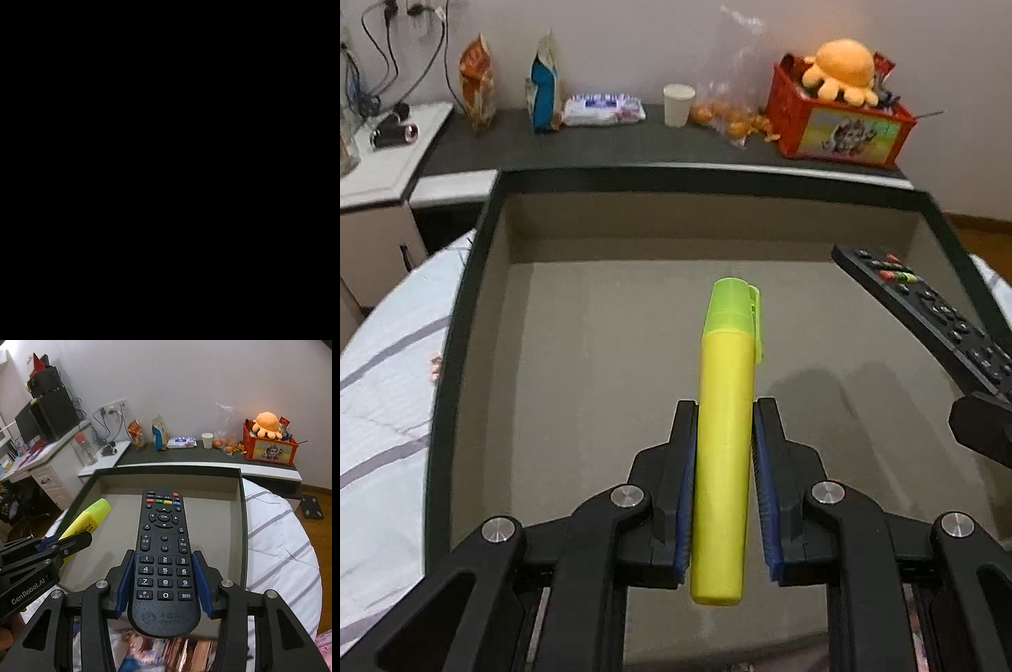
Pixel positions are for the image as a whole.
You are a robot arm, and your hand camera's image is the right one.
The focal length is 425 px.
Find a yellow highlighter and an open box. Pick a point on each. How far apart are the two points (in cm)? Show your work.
Yellow highlighter: at (728, 423), depth ≈ 10.5 cm
Open box: at (455, 333), depth ≈ 14.9 cm
Gap across the image ≈ 11.2 cm
Depth gap = 14.9 − 10.5 = 4.4 cm
Total distance = √(gap across the image² + depth gap²) = √(11.2² + 4.4²) = 12.0 cm
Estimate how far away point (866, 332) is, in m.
0.251
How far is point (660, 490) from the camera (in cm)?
8.2
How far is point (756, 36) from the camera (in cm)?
77.4
